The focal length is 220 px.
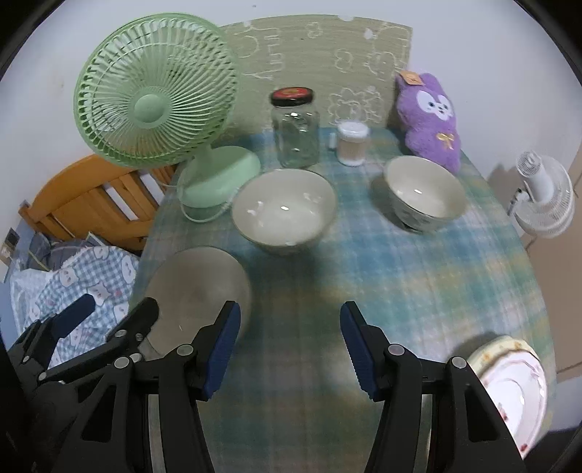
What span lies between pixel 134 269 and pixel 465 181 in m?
0.917

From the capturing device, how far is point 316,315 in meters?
0.249

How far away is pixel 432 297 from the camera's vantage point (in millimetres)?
240

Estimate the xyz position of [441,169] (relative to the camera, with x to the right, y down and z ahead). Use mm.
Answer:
(230, -120, 267)

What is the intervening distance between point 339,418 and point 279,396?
0.229 ft

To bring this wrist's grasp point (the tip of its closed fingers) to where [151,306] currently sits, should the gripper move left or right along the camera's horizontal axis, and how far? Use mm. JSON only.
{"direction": "left", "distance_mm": 96}

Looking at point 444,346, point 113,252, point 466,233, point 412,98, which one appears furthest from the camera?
point 113,252

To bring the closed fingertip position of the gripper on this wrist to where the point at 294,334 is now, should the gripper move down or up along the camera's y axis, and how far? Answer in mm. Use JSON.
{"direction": "down", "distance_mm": 59}

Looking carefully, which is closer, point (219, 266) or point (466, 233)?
point (219, 266)

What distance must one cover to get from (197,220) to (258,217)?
12.6 centimetres

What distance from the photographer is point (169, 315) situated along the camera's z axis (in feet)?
0.714

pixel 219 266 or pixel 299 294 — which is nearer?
pixel 219 266

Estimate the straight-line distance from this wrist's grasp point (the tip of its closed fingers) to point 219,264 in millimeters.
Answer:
125

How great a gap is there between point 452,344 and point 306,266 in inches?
8.59

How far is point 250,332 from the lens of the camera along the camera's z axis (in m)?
0.245

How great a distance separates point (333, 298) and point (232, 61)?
0.301 metres

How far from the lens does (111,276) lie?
0.582 meters

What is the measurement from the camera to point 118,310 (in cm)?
49.1

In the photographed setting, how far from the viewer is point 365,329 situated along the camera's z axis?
0.084 meters

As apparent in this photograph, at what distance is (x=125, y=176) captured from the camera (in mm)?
464

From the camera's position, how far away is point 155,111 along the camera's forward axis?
173 millimetres

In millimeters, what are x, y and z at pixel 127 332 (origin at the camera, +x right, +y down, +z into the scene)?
(-91, 47, 95)

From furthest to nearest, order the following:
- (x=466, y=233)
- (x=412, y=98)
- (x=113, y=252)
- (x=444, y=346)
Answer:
(x=113, y=252) > (x=412, y=98) > (x=466, y=233) > (x=444, y=346)

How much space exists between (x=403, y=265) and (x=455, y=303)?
0.093m

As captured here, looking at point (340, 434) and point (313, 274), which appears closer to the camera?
point (340, 434)

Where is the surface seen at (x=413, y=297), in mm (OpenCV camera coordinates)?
(154, 60, 244)

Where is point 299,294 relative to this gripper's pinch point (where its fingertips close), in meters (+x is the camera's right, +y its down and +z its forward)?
(0.010, 0.018, 0.137)
